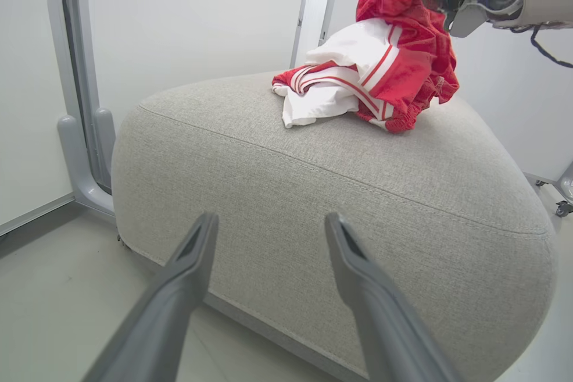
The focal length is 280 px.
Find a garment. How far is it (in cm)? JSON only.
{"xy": [375, 73], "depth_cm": 29.2}
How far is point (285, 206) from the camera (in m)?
0.29
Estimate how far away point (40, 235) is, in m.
0.59
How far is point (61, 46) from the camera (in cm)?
48.6
